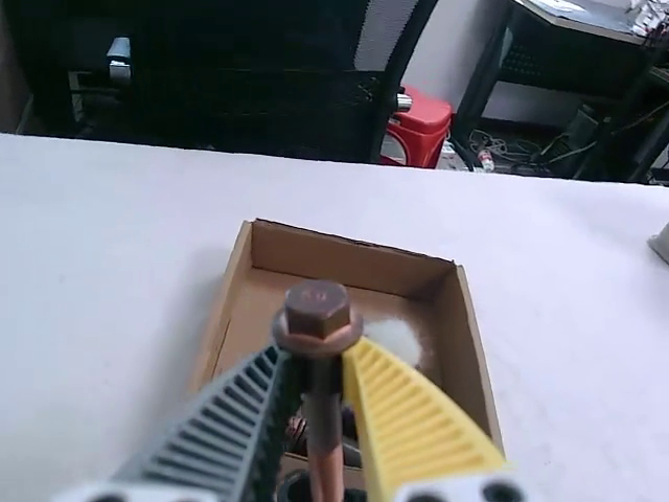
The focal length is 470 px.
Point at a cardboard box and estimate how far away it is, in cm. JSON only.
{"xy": [421, 290], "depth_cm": 36.9}
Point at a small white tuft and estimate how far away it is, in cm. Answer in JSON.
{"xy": [391, 334], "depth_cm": 34.3}
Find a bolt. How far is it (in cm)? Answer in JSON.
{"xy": [317, 305], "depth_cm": 11.5}
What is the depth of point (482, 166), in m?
2.02
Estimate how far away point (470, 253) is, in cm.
44.5
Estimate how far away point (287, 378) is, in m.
0.11
